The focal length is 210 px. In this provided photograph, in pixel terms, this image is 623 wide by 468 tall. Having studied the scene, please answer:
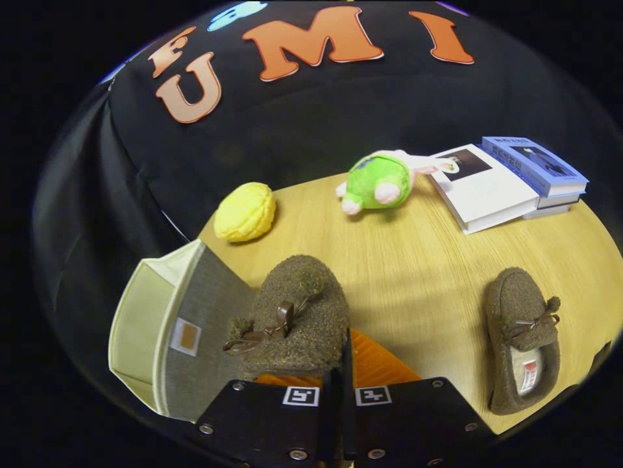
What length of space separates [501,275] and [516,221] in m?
0.18

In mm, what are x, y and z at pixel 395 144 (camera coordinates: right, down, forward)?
(235, -303, 536)

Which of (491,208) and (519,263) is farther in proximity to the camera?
(491,208)

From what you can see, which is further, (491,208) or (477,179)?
(477,179)

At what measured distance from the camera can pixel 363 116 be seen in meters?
0.49

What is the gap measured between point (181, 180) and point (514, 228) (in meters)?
1.05

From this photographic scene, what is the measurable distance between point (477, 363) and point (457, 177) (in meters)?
0.37

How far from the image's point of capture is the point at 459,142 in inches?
18.43

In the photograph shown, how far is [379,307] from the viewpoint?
26.1 cm

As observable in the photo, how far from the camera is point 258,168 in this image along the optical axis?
67.6 cm

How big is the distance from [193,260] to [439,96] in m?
0.69

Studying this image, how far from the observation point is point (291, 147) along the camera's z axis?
60.5 centimetres

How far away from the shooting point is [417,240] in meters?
0.31

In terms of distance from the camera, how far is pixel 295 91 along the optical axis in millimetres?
466

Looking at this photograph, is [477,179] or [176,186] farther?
[176,186]

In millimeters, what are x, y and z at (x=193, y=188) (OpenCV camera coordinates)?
(-494, -219, 772)

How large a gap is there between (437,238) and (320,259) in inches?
7.99

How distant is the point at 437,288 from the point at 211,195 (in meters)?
0.84

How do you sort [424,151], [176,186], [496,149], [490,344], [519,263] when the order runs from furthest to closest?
1. [176,186]
2. [424,151]
3. [496,149]
4. [519,263]
5. [490,344]

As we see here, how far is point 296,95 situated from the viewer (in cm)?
47.5

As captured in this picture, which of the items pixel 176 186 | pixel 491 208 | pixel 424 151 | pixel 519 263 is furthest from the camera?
pixel 176 186

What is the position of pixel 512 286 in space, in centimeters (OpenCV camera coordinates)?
(20.4, 6.0, 13.9)

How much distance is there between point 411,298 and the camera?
250 mm
